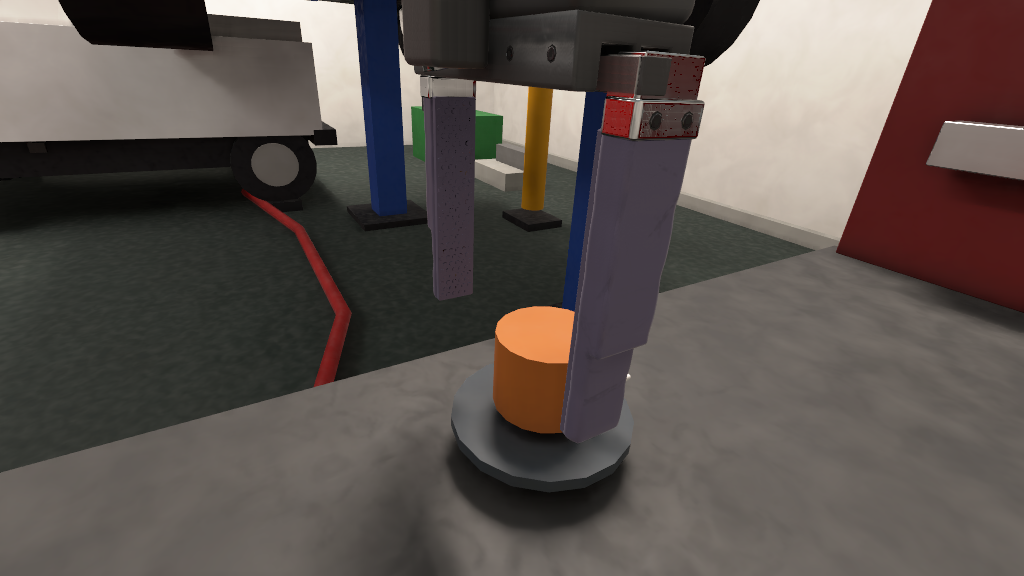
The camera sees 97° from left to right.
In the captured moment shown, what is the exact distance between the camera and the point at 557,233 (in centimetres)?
350.6

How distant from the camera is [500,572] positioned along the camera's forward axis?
0.758 ft

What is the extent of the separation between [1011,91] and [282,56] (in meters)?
3.791

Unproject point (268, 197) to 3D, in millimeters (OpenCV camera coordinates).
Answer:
(-1921, -714, 3599)

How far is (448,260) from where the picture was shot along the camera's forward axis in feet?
0.921

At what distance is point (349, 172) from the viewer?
5.029 m

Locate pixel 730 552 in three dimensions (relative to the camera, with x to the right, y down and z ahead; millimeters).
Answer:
(118, 143, 247)

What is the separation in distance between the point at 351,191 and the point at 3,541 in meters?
4.396

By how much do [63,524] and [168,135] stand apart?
3729 mm

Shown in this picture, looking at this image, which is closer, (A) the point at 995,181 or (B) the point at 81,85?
(A) the point at 995,181

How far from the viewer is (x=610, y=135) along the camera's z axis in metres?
0.132

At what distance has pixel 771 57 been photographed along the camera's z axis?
3.604m

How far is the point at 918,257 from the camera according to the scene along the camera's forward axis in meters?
0.611

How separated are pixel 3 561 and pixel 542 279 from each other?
2545 mm

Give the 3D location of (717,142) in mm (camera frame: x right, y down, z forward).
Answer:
(1862, -1318, 4133)

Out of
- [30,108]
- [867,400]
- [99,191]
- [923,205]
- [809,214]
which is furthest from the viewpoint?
[99,191]

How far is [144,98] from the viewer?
296.3 cm

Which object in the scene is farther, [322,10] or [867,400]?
[322,10]

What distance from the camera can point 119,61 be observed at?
9.303ft

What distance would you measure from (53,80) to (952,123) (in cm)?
405.5

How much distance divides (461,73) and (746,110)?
441.1 cm

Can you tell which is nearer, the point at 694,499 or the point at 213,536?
the point at 213,536

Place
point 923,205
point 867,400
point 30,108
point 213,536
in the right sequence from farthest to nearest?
1. point 30,108
2. point 923,205
3. point 867,400
4. point 213,536
